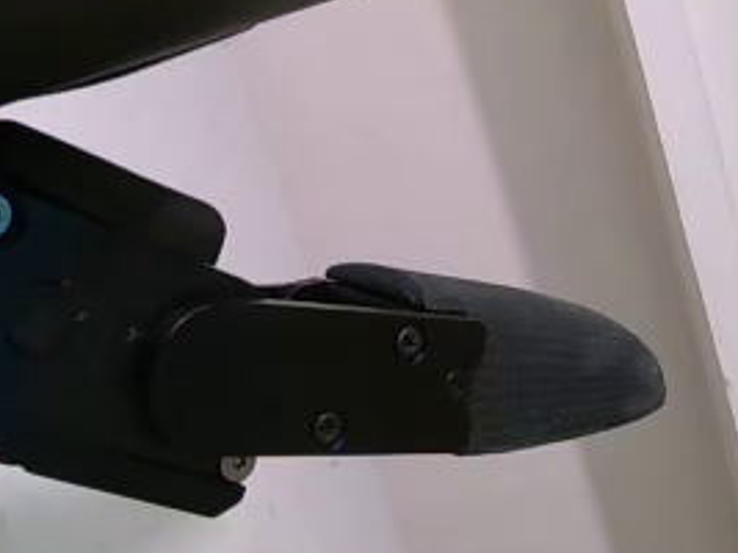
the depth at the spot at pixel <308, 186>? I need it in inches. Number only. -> 22
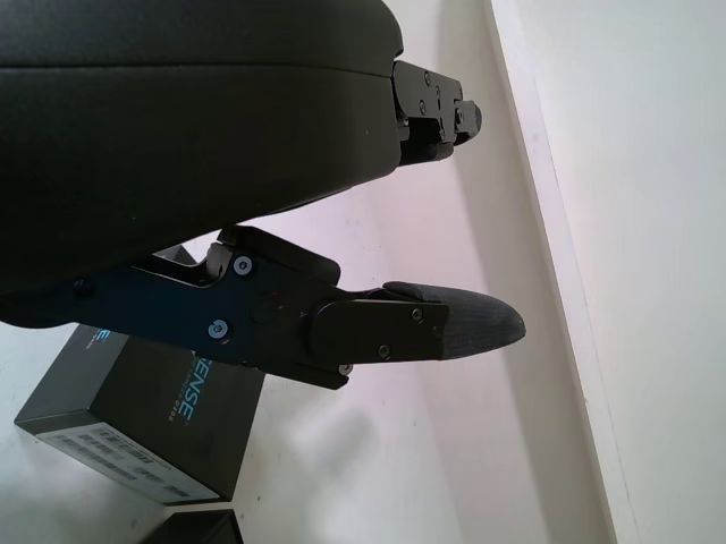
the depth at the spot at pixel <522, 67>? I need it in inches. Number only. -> 16
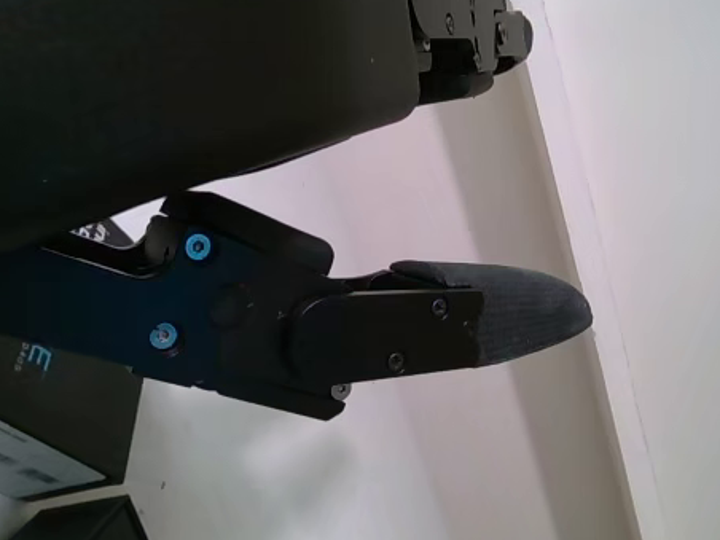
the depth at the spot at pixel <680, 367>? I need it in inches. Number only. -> 22
